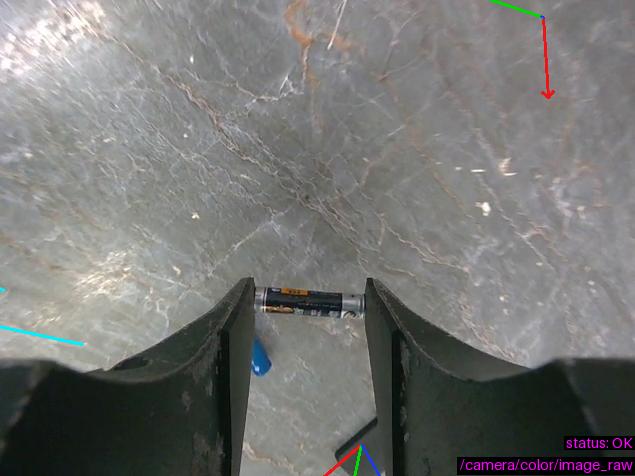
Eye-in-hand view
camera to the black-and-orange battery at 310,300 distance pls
13.9 centimetres.
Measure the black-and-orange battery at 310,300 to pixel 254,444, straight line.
12.5 centimetres.
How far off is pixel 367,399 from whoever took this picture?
23.3 centimetres.
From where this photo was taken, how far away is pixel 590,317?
27.8 centimetres.
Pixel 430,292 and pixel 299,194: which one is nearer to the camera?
Pixel 299,194.
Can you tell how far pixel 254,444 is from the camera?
21.6 centimetres.
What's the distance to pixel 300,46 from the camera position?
16.1 centimetres.
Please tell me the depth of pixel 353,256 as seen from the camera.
19.9 centimetres.
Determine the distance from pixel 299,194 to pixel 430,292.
9.9 centimetres.
